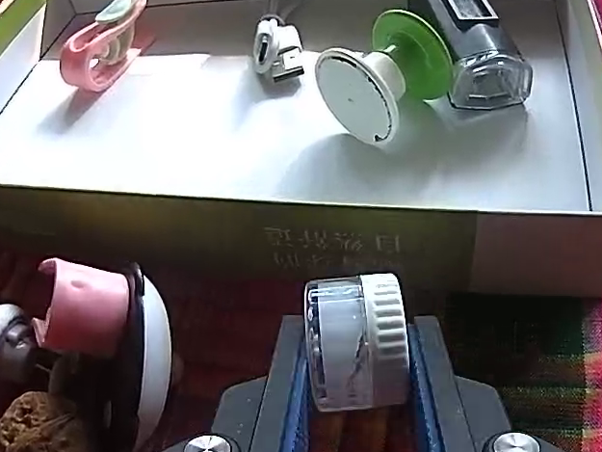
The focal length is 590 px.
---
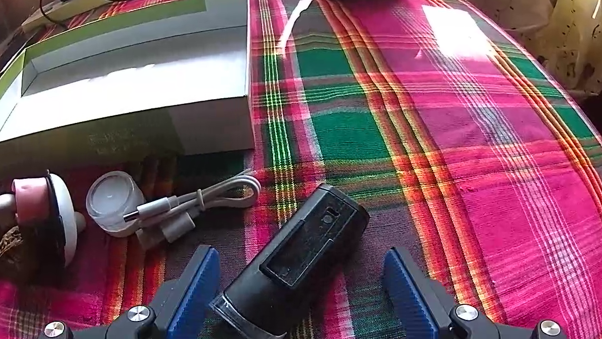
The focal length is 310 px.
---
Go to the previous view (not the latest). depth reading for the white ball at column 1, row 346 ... 5 inches
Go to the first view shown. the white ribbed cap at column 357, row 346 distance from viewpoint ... 4 inches
